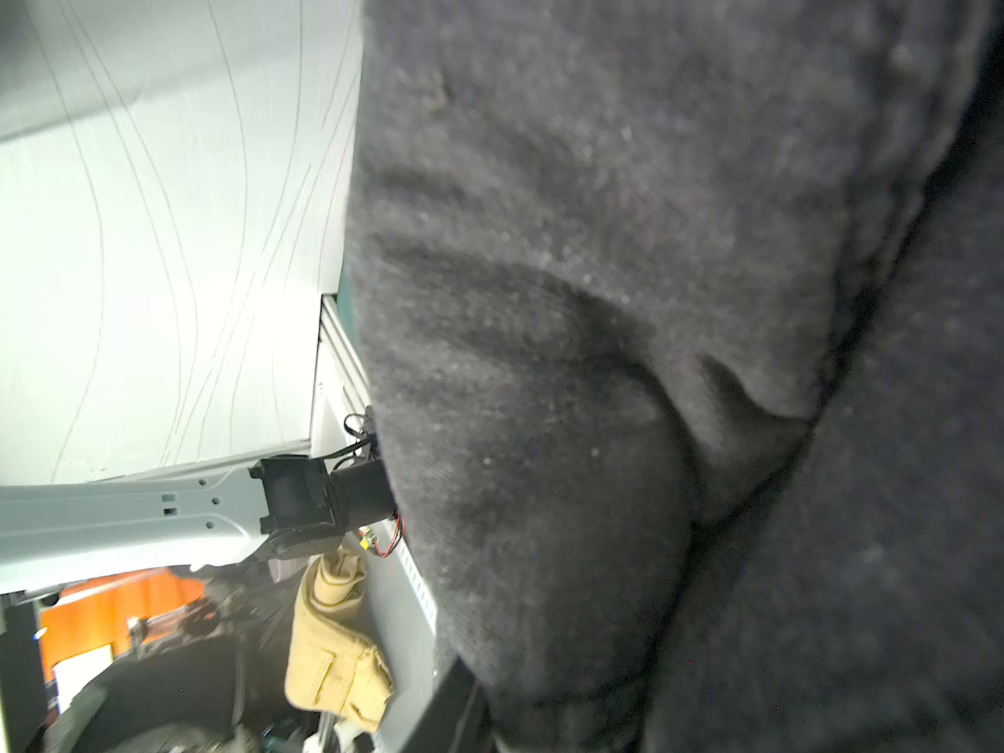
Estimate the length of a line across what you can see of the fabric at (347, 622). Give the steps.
Real size ≈ 21.9 cm
Opposite edges: (334, 714), (357, 554)
Size in the image = √((357 − 334)² + (714 − 554)²) = 162 px
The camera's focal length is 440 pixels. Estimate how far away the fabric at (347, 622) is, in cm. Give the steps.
Depth = focal length × real size ÷ size in the image = 440 × 21.9 ÷ 162 = 59.5 cm
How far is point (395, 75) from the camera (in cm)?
5.6
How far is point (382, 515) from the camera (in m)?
0.46
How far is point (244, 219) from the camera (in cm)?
50.7
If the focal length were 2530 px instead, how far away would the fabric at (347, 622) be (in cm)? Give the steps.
Depth = focal length × real size ÷ size in the image = 2530 × 21.9 ÷ 162 = 342.0 cm
